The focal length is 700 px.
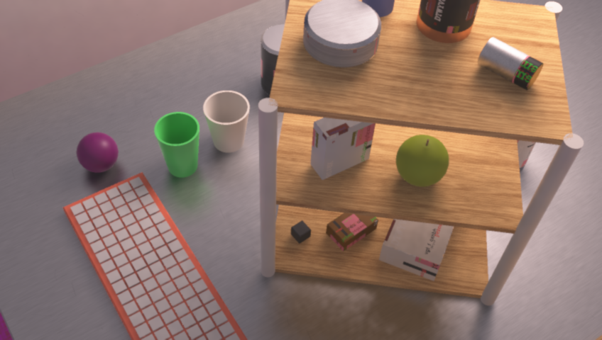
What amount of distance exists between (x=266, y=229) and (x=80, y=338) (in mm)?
294

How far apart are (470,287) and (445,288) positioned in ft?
0.118

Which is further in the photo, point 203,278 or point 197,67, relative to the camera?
point 197,67

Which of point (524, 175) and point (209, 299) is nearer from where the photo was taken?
point (209, 299)

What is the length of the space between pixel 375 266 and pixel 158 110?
461 mm

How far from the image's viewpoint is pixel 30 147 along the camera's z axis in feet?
3.720

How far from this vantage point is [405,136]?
37.02 inches

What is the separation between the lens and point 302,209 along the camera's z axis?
3.510 ft

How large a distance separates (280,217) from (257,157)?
0.422 feet

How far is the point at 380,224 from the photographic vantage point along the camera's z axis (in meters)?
1.058

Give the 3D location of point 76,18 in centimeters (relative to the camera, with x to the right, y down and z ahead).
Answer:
(-42.9, -29.0, 134.0)

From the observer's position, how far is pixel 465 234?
41.49 inches

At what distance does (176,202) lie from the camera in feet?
3.543

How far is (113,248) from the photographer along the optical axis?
100.7 cm

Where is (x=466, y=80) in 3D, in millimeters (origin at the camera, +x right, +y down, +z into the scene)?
(181, -98, 766)

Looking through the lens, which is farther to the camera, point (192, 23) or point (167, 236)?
point (192, 23)

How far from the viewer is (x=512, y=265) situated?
90.4 cm
